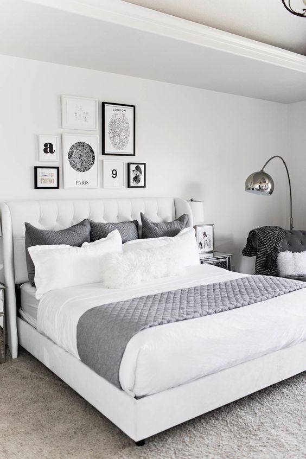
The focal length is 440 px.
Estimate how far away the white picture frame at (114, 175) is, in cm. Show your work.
Edge pixels: (113, 159), (113, 188)
Real span: about 27.6 cm
Apparent span = 188 - 159 = 29 px
Distance = focal length * real span / apparent span = 440 * 27.6 / 29 = 418.8 cm
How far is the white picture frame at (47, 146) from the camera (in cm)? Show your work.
Edge pixels: (48, 135), (48, 161)
Real span: about 23.2 cm
Apparent span = 161 - 135 = 26 px
Distance = focal length * real span / apparent span = 440 * 23.2 / 26 = 392.6 cm
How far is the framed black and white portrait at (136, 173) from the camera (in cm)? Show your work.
Edge pixels: (136, 163), (136, 188)
Real span: about 25.3 cm
Apparent span = 188 - 163 = 25 px
Distance = focal length * real span / apparent span = 440 * 25.3 / 25 = 445.3 cm
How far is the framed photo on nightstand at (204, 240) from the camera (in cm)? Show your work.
Edge pixels: (204, 224), (204, 253)
Real span: about 31.6 cm
Apparent span = 253 - 224 = 29 px
Distance = focal length * real span / apparent span = 440 * 31.6 / 29 = 479.4 cm
